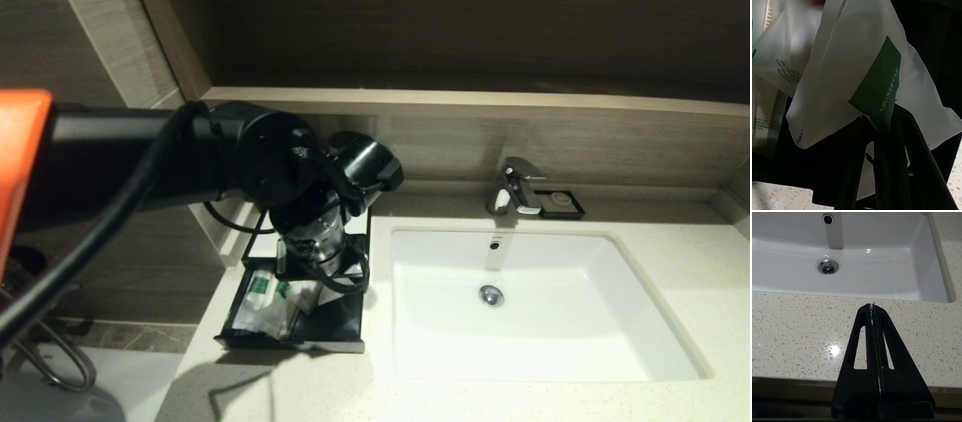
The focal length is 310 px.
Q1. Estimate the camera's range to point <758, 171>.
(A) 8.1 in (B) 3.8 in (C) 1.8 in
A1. A

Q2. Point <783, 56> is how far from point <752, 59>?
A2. 0.7 in

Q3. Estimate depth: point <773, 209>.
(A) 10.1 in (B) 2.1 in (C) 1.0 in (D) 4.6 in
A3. A

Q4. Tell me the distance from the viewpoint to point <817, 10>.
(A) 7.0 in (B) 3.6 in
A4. A

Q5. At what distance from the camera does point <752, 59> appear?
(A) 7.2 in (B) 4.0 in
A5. A

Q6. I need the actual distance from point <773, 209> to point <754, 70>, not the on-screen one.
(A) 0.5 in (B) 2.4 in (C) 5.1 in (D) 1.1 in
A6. C

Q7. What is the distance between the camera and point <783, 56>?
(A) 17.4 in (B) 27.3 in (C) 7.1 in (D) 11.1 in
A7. C

